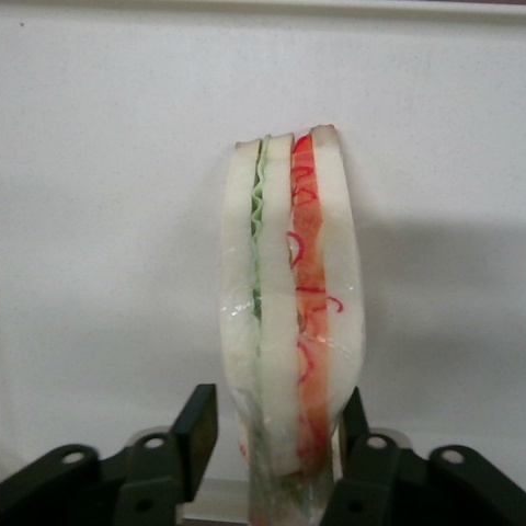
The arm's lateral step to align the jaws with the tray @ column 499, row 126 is 0.096 m right.
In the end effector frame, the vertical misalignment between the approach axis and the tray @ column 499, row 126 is 0.110 m up.
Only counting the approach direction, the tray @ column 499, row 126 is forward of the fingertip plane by 0.043 m.
